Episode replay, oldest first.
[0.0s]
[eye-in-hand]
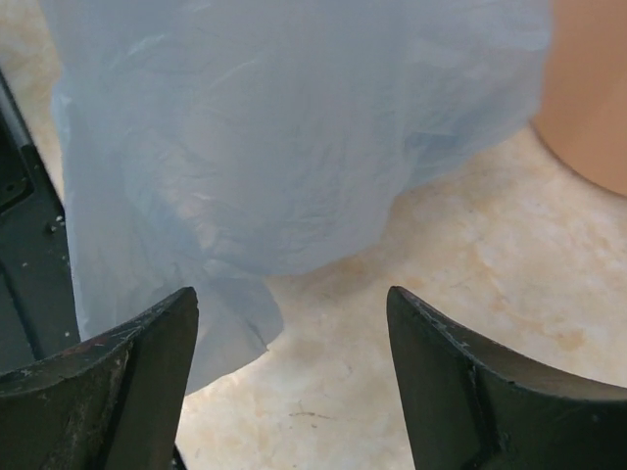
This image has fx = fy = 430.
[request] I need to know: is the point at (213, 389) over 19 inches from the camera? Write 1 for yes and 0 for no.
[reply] 0
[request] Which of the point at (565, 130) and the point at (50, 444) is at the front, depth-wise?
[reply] point at (50, 444)
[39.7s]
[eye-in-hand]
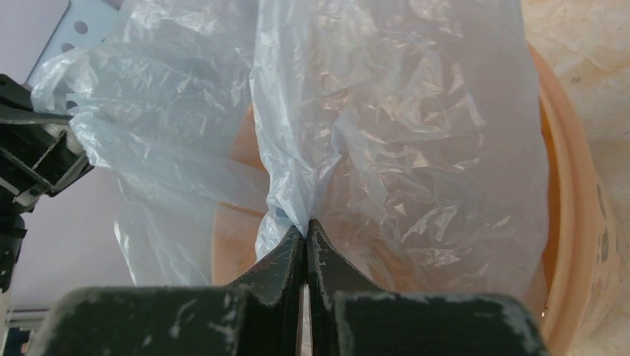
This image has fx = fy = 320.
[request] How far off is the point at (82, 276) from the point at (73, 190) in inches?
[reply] 8.3
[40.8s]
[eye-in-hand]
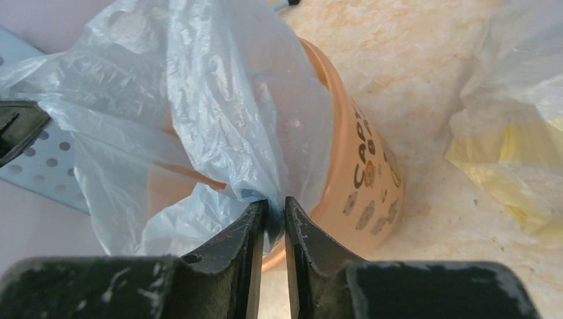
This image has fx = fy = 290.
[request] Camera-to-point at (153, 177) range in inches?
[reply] 11.0
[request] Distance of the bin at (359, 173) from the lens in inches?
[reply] 9.3
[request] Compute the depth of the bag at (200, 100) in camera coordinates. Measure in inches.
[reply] 5.9
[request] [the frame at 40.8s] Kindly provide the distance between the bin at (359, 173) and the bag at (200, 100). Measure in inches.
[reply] 5.7
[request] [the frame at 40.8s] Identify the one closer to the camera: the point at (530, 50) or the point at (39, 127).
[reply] point at (530, 50)
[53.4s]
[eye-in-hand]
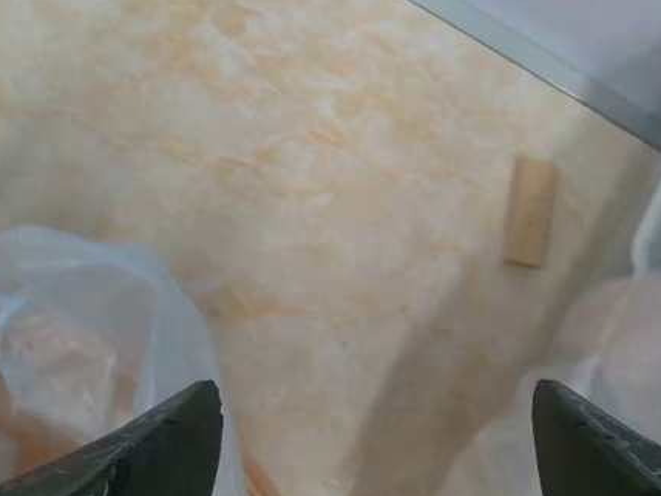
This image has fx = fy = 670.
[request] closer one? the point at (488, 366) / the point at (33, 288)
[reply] point at (33, 288)
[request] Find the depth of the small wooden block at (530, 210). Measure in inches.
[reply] 18.4
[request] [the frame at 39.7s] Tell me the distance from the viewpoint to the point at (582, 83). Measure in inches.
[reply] 11.7
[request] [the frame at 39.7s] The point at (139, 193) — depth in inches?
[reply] 8.9
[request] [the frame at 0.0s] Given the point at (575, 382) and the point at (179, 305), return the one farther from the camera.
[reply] point at (179, 305)
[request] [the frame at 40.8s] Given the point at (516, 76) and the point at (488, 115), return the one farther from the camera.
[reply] point at (488, 115)
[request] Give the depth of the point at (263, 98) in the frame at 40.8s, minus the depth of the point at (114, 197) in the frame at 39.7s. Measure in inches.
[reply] -20.9
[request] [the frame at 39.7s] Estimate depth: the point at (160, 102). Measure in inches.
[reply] 9.8
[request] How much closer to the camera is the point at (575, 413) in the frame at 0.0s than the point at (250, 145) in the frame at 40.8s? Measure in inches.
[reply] 3.6
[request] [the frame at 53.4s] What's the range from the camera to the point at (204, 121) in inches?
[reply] 18.0
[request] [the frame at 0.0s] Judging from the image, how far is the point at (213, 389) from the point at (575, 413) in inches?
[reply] 11.5
